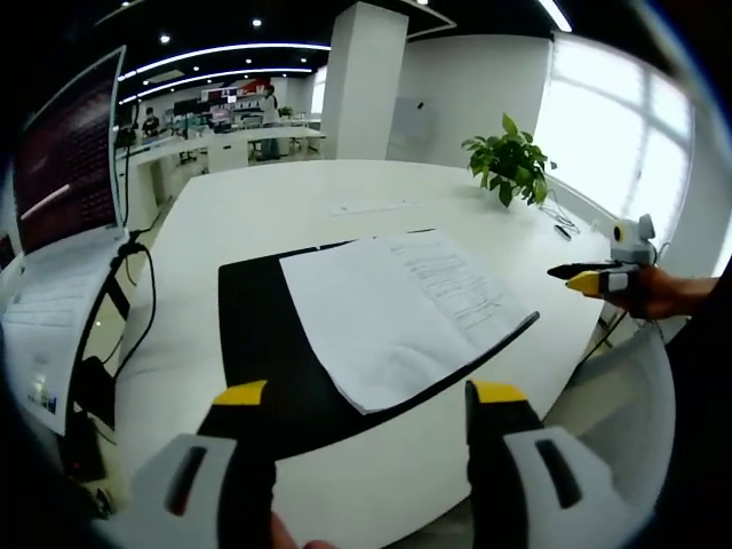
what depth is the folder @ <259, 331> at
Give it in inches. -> about 11.0 inches
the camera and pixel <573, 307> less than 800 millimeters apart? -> yes
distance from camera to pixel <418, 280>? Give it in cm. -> about 38.7 centimeters
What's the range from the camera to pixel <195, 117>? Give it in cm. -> about 321.9 centimeters
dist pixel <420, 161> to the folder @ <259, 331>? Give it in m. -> about 3.468 meters
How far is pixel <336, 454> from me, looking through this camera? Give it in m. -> about 0.179 meters
